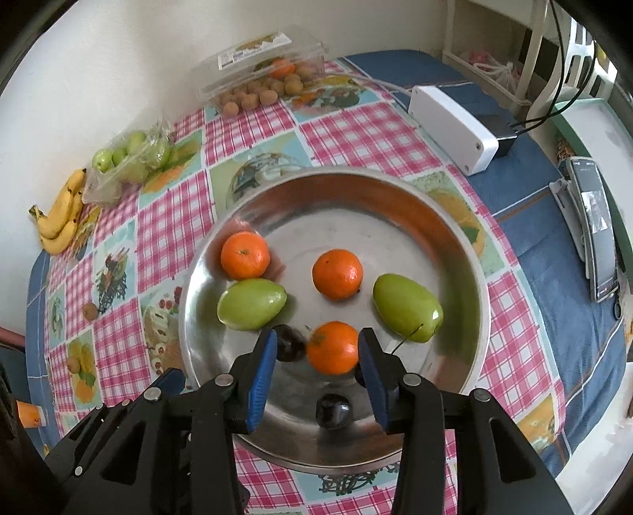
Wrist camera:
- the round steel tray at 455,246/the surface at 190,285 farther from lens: the surface at 190,285
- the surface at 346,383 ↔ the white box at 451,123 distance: 10.2 inches
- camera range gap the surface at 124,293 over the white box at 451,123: 2.0 inches
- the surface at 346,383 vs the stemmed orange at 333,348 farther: the surface at 346,383
